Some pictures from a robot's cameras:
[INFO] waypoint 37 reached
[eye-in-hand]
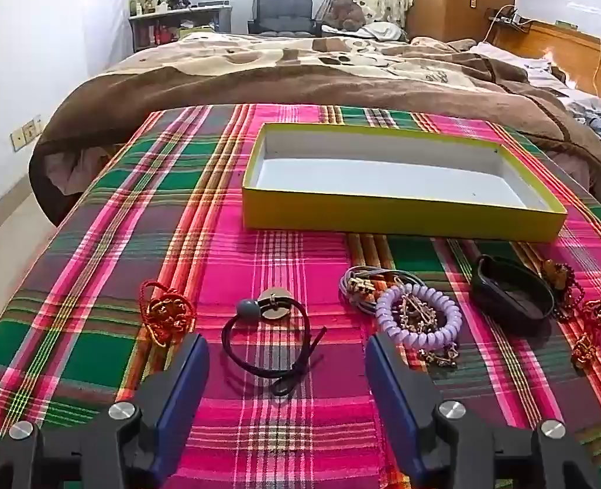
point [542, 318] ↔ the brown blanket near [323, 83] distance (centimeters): 84.1
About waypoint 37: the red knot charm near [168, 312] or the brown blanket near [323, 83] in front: red knot charm
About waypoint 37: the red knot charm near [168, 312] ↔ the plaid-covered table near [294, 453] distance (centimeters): 10.1
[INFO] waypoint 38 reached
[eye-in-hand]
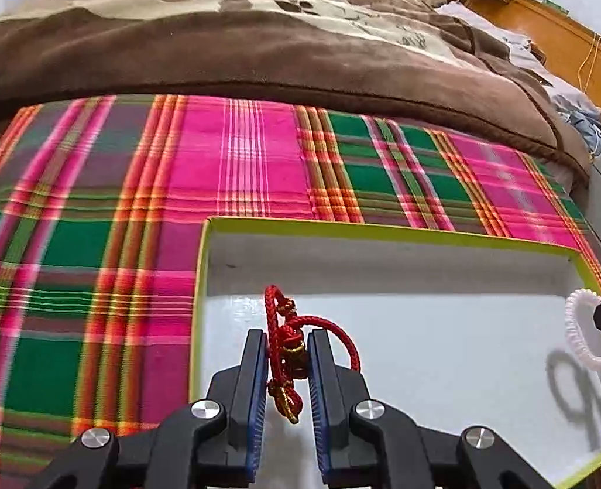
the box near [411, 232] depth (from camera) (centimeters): 19.0
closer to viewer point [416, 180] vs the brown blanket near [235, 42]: point [416, 180]
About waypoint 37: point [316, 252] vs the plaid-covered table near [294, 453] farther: point [316, 252]
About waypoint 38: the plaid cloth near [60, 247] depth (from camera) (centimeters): 16.7
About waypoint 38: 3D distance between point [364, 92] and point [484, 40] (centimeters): 91.8
